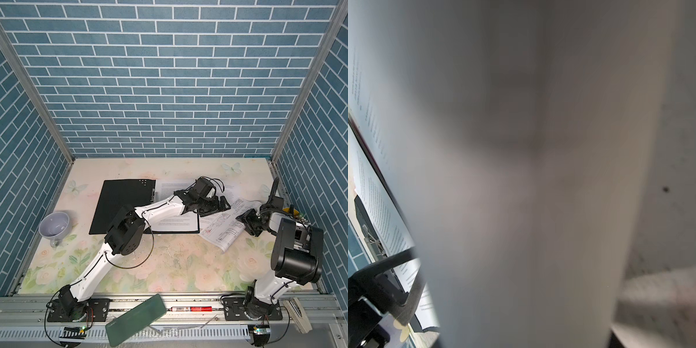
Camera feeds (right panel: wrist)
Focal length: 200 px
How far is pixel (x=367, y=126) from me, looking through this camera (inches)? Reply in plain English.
From the lens, pixel (x=367, y=126) is about 9.1 inches away.

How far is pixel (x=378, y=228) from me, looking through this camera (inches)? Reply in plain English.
From the lens, pixel (x=378, y=228) is about 14.6 inches away.

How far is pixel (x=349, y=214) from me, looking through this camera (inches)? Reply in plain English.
From the lens, pixel (x=349, y=214) is about 27.9 inches away.

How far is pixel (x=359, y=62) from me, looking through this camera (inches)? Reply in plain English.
From the lens, pixel (x=359, y=62) is about 7.2 inches away.

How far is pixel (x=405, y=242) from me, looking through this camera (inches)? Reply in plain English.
From the lens, pixel (x=405, y=242) is about 10.7 inches away.

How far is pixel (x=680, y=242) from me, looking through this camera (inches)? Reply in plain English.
From the lens, pixel (x=680, y=242) is about 2.3 inches away.

